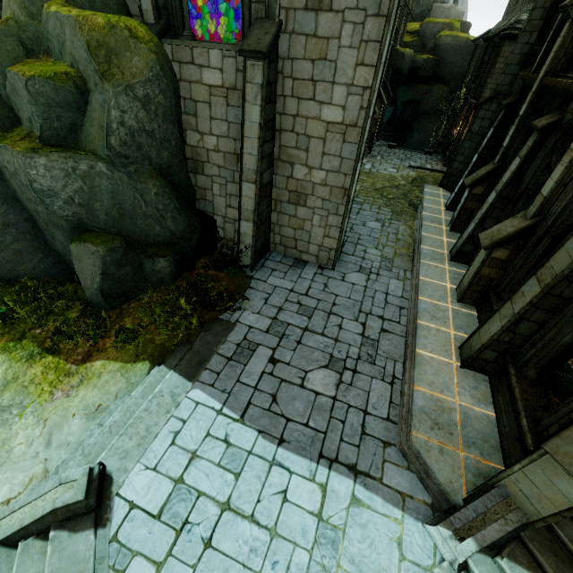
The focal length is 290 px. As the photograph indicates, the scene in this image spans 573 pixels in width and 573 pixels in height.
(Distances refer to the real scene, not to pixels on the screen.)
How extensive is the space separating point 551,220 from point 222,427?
8.62 m

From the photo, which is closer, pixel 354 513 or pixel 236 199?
pixel 354 513

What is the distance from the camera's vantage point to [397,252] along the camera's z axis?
11.5 meters

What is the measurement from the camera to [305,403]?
640cm

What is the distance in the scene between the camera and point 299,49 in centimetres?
699

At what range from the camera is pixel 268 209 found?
960 cm

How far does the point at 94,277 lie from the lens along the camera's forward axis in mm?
7250

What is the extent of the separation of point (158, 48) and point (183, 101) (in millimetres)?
1733

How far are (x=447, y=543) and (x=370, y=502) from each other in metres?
1.23

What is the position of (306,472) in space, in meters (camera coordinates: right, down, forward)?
(0.38, 3.48, 5.37)

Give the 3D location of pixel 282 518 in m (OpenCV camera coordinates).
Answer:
(-0.07, 3.91, 4.82)

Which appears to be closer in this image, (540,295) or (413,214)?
(540,295)

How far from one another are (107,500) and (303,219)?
8.41 m

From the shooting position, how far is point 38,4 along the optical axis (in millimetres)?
6625

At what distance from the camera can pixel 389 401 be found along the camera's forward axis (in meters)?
6.57

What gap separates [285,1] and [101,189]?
20.2ft

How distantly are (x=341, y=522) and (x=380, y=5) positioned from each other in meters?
10.0

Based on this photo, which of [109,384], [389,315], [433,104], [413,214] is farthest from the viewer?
[433,104]

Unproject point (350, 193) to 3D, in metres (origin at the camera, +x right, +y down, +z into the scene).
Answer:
(1.89, -2.73, 8.44)

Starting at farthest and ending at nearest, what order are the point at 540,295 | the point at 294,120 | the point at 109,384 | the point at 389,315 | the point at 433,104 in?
the point at 433,104
the point at 389,315
the point at 294,120
the point at 109,384
the point at 540,295

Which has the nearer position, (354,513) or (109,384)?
(354,513)

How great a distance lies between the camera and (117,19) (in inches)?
245

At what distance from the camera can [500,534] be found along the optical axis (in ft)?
14.6
